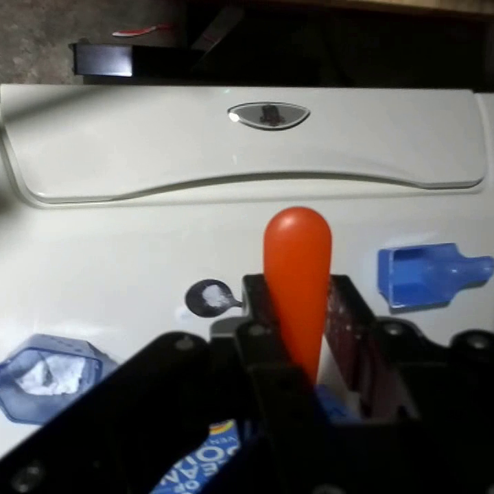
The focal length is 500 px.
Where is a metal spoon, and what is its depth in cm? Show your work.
Pixel: (209, 298)
Edges: (188, 308), (230, 289)
Span in pixels = √((230 - 188)² + (308 - 289)²) = 46 px
Actual span ≈ 4.7 cm
Depth = focal length × actual span / span in pixels = 500 × 4.7 / 46 = 51.1 cm
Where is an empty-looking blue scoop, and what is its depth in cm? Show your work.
Pixel: (416, 276)
Edges: (433, 244), (441, 307)
Span in pixels = √((441 - 433)² + (307 - 244)²) = 64 px
Actual span ≈ 6.9 cm
Depth = focal length × actual span / span in pixels = 500 × 6.9 / 64 = 53.9 cm
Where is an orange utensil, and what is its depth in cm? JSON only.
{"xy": [298, 253], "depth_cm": 15.5}
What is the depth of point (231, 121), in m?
0.54
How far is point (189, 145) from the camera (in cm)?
52.1
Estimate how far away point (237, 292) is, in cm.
51.9
